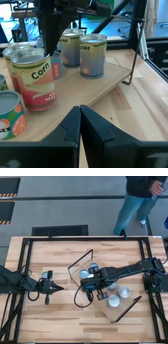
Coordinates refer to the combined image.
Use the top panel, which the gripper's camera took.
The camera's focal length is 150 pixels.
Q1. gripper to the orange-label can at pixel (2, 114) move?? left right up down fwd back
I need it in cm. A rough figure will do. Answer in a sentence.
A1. Using the gripper's own axes, the move from the fingertips to the orange-label can at pixel (2, 114) is 10 centimeters left, 6 centimeters down and 10 centimeters forward.

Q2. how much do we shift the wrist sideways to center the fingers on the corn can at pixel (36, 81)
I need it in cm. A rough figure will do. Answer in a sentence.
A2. The lateral shift required before the jaws line up with the corn can at pixel (36, 81) is 6 centimeters left.

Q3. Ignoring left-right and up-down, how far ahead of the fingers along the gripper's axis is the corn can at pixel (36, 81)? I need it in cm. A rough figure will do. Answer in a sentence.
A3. For the fingertips to be even with the corn can at pixel (36, 81), the arm must advance 15 centimeters.

